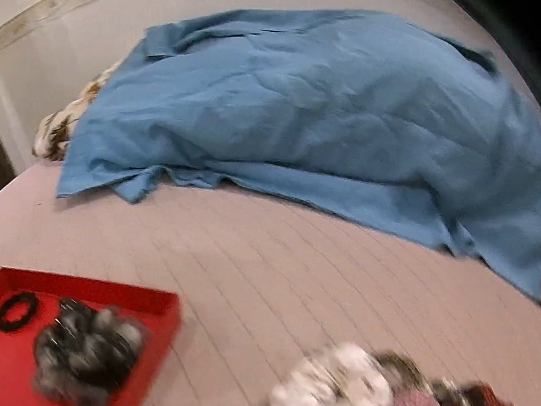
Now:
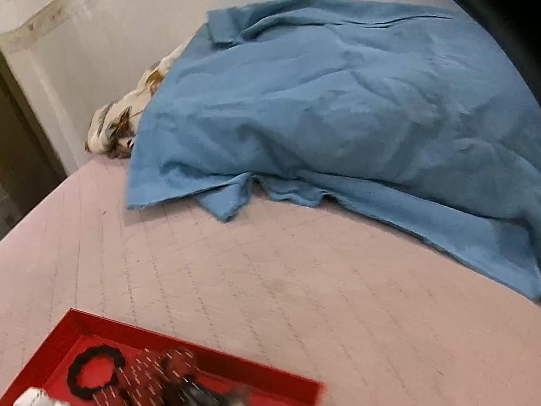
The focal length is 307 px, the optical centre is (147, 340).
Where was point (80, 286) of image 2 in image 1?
[13, 259]
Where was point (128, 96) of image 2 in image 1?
[70, 105]
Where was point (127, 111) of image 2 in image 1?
[67, 118]
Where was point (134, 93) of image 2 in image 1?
[75, 102]
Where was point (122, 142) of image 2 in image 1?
[60, 146]
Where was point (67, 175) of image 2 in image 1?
[15, 176]
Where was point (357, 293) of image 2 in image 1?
[234, 245]
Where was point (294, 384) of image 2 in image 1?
[157, 298]
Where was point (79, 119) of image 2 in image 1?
[30, 127]
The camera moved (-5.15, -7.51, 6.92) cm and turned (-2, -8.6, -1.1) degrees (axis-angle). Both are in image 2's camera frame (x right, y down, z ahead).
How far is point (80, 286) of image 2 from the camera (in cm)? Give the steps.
Same point in image 1: (13, 259)
Lens distortion: too large to triangulate
Estimated depth ≈ 37.6 cm
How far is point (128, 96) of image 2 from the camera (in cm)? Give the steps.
Same point in image 1: (70, 105)
Lens distortion: too large to triangulate
Estimated depth ≈ 52.8 cm
